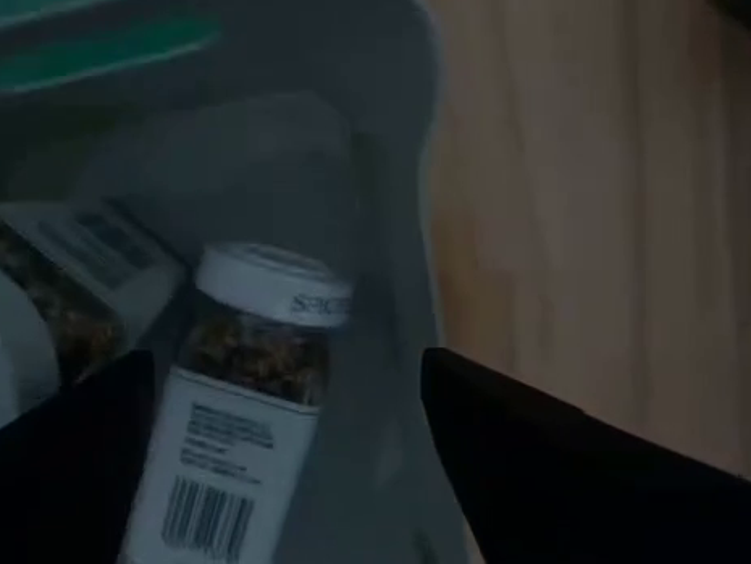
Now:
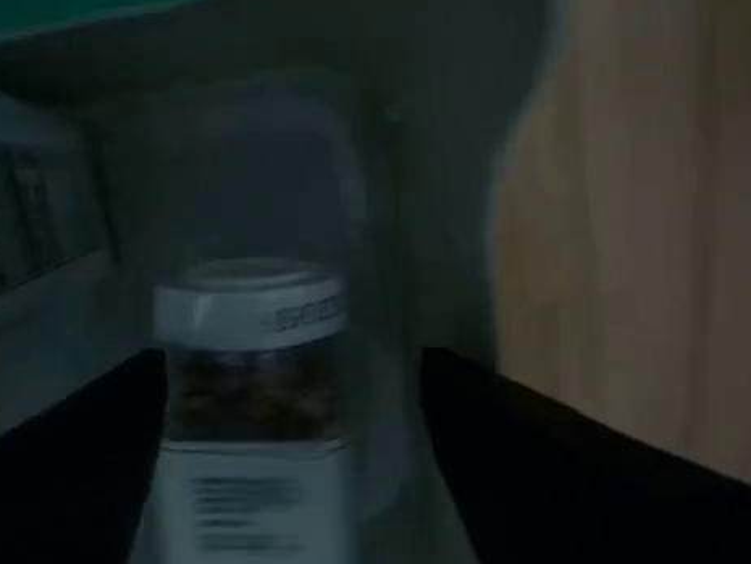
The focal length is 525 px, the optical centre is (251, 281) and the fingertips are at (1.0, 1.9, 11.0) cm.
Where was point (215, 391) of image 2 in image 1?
[226, 341]
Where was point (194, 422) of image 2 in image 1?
[205, 363]
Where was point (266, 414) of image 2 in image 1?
[263, 372]
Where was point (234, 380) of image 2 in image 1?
[245, 337]
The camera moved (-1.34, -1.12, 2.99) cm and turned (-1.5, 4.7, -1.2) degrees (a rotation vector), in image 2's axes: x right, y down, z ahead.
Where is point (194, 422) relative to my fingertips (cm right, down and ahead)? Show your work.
Same point in image 1: (205, 363)
Lens distortion: small
Without the rotation = (205, 363) rotated by (1.5, -4.7, 1.2) degrees = (160, 348)
Disparity in y = 348 - 422 = -74 px
Pixels from centre = 348 - 281 = 67 px
Depth = (focal length * move down - pixels from centre * move ahead) / disparity = (525 * (-1.12) - 67 * 2.99) / (-74) = (-588 - 200.33) / (-74) = -788.33 / (-74) = 10.7 cm
Right of the camera = (x - centre x) * depth / focal length = (194 - 251) * 10.7 / 525 = -1.2 cm
Down from the camera = (y - centre y) * depth / focal length = (422 - 281) * 10.7 / 525 = 2.9 cm
From the fingertips = (right, down, depth) - fingertips = (-1.2, 2.9, 10.7) - (1.0, 1.9, 11.0) = (-2.2, 1.0, -0.3) cm
Is that point where the fingertips would close? maybe
